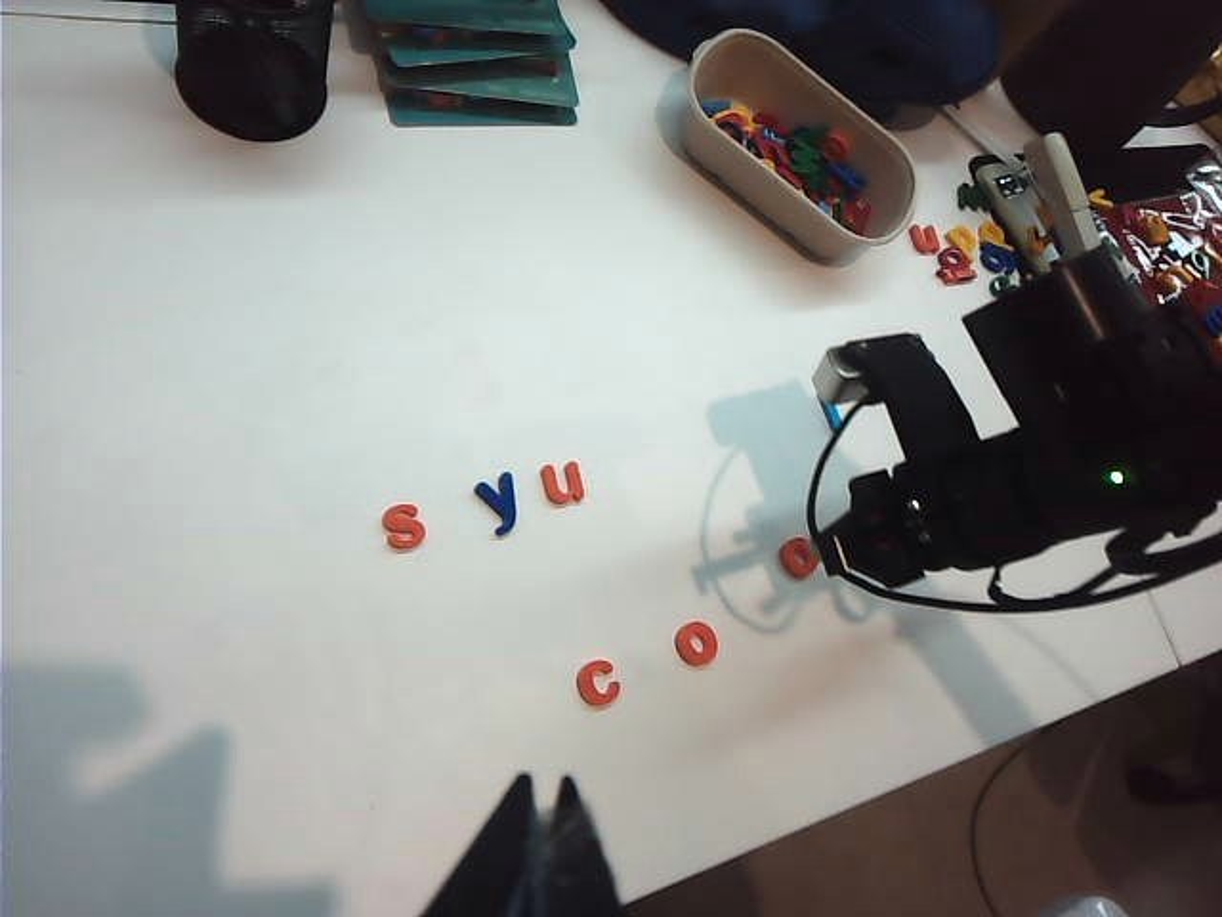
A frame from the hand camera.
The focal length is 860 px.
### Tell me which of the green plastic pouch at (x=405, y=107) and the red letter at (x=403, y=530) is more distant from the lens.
For the green plastic pouch at (x=405, y=107) versus the red letter at (x=403, y=530), the deeper object is the green plastic pouch.

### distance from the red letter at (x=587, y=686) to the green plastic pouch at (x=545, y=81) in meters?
The straight-line distance between the red letter at (x=587, y=686) and the green plastic pouch at (x=545, y=81) is 0.402m.

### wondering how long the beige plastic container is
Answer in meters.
At its longest, the beige plastic container measures roughly 0.189m.

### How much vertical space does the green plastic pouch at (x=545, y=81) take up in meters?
As it sits, the green plastic pouch at (x=545, y=81) is 0.018m tall.

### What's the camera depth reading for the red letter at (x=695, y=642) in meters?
The red letter at (x=695, y=642) is at a depth of 0.502m.

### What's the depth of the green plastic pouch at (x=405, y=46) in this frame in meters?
The estimated depth of the green plastic pouch at (x=405, y=46) from the camera is 0.542m.

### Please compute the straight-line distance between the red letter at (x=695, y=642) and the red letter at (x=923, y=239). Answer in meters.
The estimated distance from the red letter at (x=923, y=239) to the red letter at (x=695, y=642) is 0.394m.

